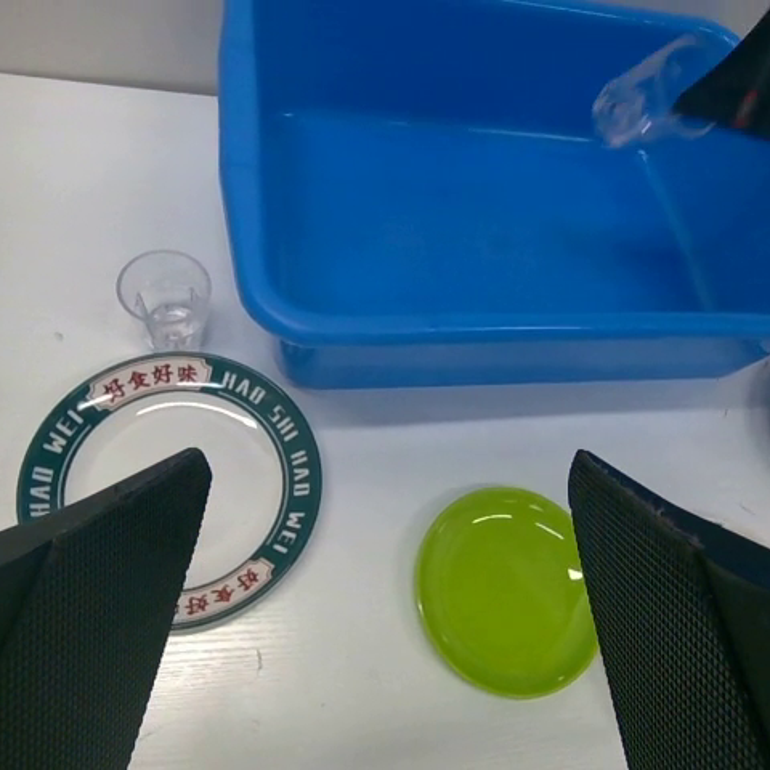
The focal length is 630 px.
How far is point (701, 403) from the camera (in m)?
0.601
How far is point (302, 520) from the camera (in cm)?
44.9
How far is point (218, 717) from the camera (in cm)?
39.8
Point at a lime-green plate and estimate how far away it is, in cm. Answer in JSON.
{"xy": [501, 586], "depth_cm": 47.1}
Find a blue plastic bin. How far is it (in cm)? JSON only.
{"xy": [437, 228], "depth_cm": 61.4}
